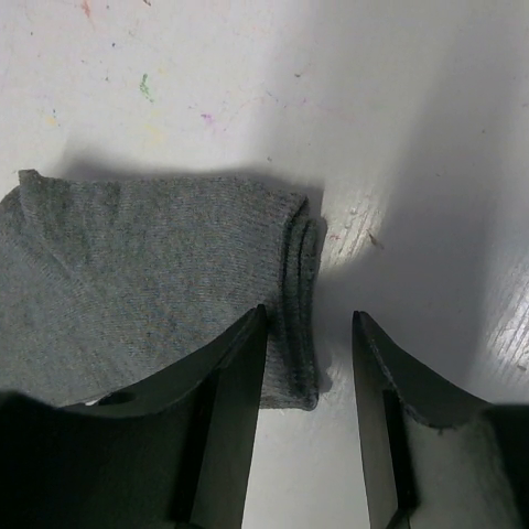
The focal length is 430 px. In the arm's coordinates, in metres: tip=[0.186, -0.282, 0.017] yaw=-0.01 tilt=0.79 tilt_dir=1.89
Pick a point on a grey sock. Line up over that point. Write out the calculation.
Grey sock: at (105, 280)
Spot straight below the gripper: (314, 314)
Error right in the picture ~ -0.091 m
Error up in the picture ~ 0.007 m
Picture right, in the arm's axes = (cos(yaw), sin(yaw)) = (cos(-0.01), sin(-0.01)) = (1.000, -0.010)
Picture up, in the arm's axes = (-sin(yaw), cos(yaw)) = (0.010, 1.000)
Move = error right * picture right + error up * picture up = -0.091 * (1.000, -0.010) + 0.007 * (0.010, 1.000) = (-0.091, 0.008) m
Target = tip + move = (0.186, -0.282) + (-0.091, 0.008) = (0.095, -0.274) m
Length of the move = sqrt((-0.091)**2 + 0.008**2) = 0.091 m
Lined up to begin with (within 0.02 m)? 0.091 >= 0.02, so no
